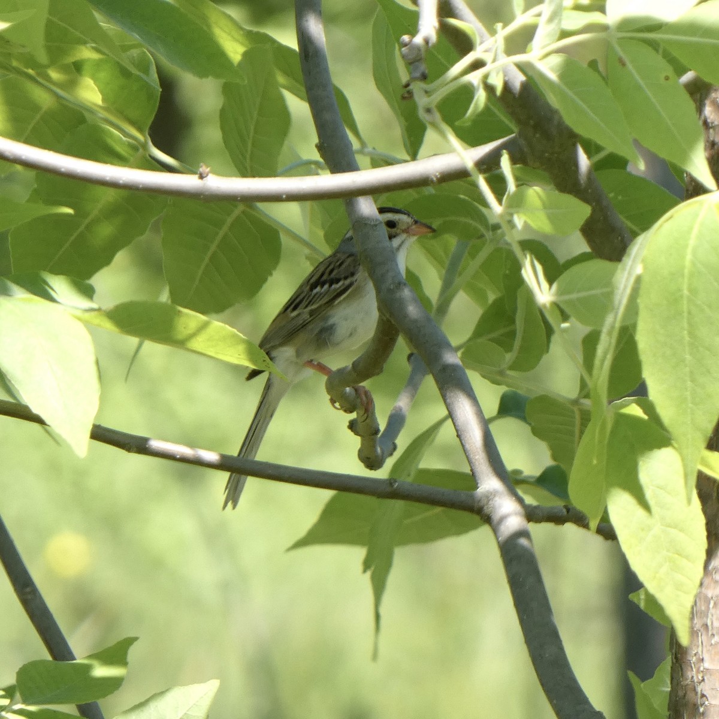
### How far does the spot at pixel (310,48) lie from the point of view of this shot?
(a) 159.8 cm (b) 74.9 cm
b

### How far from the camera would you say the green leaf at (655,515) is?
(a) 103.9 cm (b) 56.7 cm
b

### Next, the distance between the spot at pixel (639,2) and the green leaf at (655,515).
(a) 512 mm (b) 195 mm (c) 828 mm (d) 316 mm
b

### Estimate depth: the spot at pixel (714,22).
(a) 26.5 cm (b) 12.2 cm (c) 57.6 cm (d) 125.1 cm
c

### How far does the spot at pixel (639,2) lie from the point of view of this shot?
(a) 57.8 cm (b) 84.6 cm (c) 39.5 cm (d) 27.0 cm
a

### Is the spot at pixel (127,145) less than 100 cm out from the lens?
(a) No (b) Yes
b

